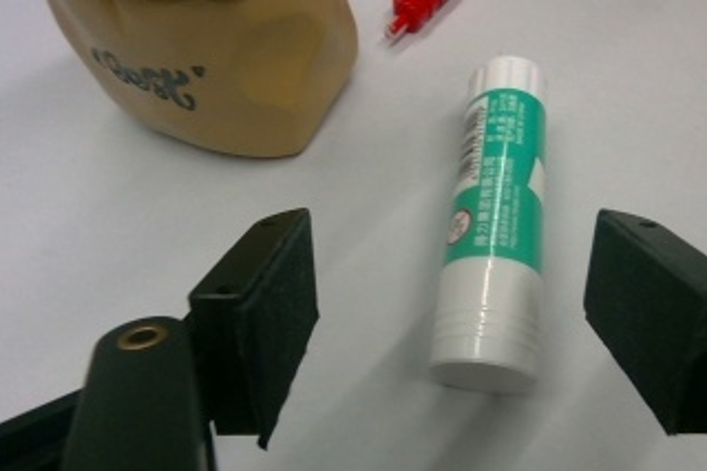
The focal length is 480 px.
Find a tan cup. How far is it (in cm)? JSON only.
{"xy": [226, 71], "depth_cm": 12.2}
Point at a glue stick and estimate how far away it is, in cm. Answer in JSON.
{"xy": [487, 328], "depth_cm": 10.8}
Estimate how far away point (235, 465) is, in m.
0.12
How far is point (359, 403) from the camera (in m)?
0.12
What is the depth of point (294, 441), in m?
0.12
